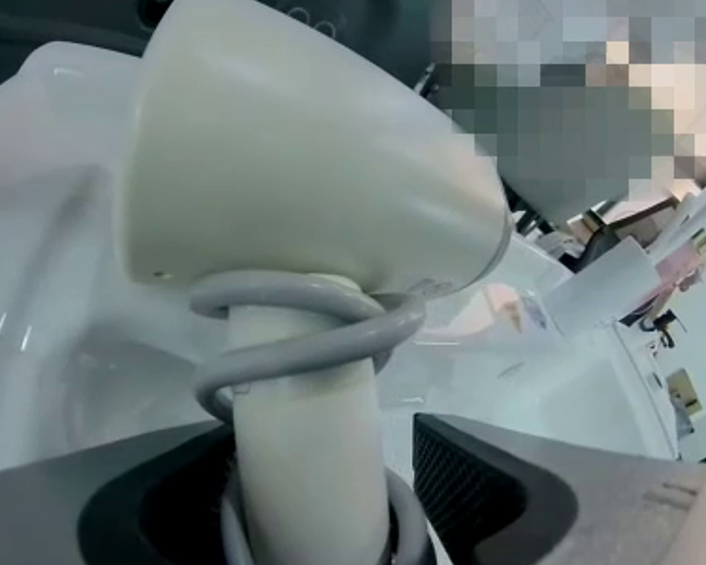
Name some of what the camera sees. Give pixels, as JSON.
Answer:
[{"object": "grey cord", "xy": [302, 292]}]

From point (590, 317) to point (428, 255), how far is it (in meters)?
0.305

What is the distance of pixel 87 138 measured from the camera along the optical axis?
87mm

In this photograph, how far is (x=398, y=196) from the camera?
0.062 m

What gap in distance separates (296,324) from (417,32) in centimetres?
30.9

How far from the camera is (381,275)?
0.075 m

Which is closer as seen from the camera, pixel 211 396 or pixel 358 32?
pixel 211 396

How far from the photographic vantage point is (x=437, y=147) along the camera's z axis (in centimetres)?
6.7

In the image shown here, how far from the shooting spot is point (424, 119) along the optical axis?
6.6 centimetres

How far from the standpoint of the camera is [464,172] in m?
0.073

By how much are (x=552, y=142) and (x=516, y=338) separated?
346mm

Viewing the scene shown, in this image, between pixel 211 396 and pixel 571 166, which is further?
pixel 571 166

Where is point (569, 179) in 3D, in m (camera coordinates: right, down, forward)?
(0.365, -0.169, 0.398)

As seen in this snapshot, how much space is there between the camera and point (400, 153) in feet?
0.196

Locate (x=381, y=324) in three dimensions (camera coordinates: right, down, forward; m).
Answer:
(0.006, 0.010, 0.063)

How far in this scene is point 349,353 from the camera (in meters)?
0.059

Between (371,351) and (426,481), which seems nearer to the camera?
(371,351)
